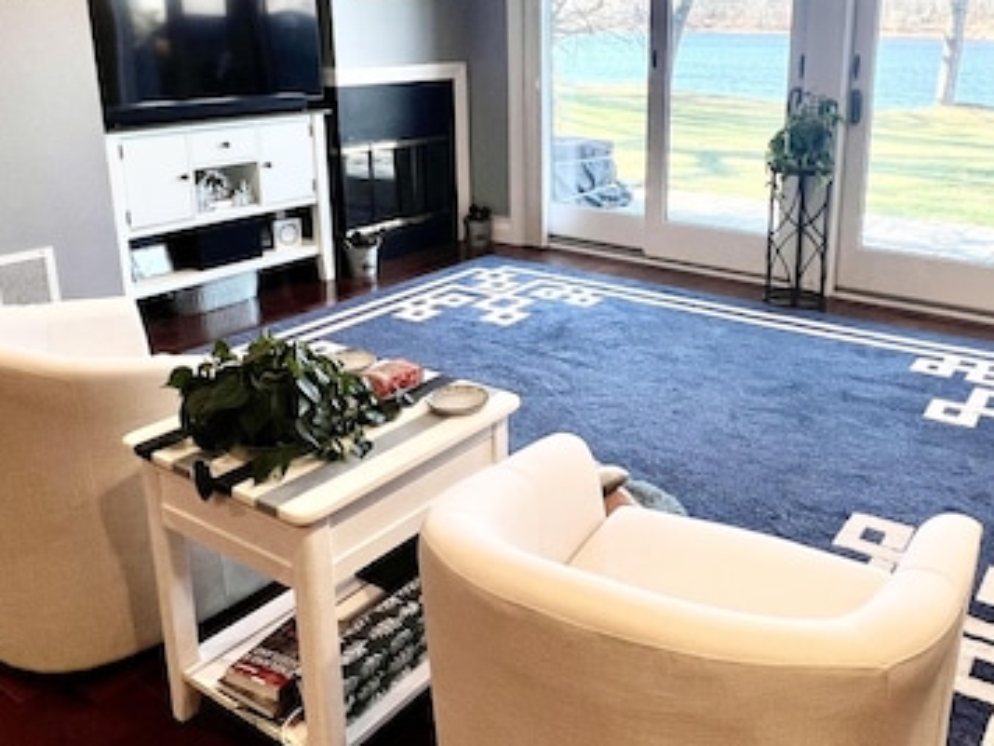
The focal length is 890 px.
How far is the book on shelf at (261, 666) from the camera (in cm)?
165.4
